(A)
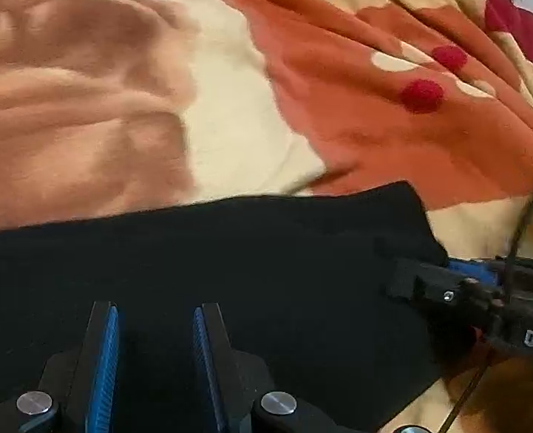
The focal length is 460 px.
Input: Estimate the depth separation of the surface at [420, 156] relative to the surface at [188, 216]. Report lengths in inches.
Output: 5.2 inches
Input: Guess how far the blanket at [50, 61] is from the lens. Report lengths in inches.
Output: 7.7 inches
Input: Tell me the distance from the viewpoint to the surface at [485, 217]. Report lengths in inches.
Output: 11.5 inches
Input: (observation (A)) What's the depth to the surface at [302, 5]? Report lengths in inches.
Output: 13.8 inches
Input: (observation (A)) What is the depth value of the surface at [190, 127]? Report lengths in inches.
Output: 9.0 inches
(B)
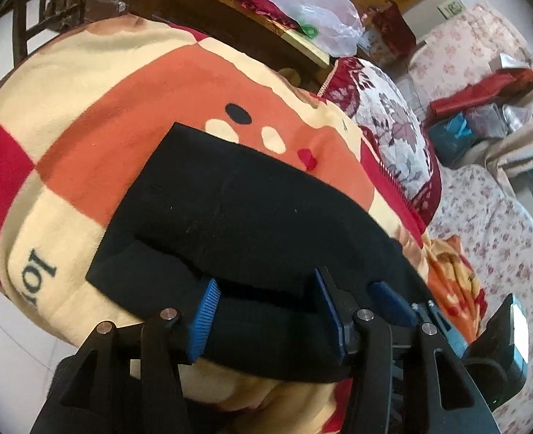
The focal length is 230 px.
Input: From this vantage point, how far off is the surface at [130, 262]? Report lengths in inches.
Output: 4.3 inches
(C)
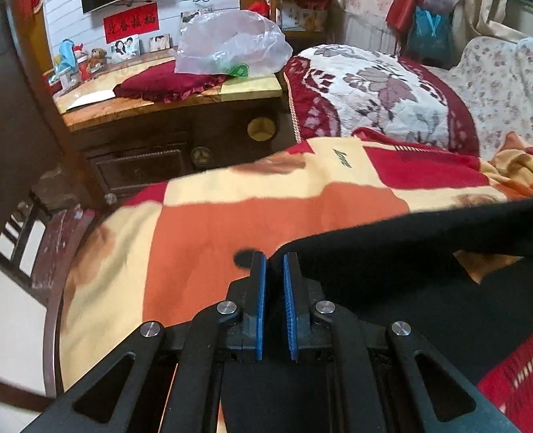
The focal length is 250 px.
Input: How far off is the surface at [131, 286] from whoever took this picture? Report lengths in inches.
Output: 8.9 inches
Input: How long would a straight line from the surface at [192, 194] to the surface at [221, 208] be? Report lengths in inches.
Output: 2.0 inches
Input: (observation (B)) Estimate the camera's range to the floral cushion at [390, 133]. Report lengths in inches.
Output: 18.2 inches
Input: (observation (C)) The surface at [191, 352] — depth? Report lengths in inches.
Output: 2.4 inches
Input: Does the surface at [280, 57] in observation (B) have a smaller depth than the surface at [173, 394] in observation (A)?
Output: no
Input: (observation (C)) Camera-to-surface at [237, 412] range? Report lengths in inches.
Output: 5.2 inches
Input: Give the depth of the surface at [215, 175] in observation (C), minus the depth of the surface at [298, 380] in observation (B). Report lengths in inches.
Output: 8.9 inches
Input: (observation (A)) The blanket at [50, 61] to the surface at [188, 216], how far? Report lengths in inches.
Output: 4.1 inches
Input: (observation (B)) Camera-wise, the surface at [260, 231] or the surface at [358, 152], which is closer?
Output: the surface at [260, 231]
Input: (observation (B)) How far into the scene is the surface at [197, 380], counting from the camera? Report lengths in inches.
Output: 4.3 inches
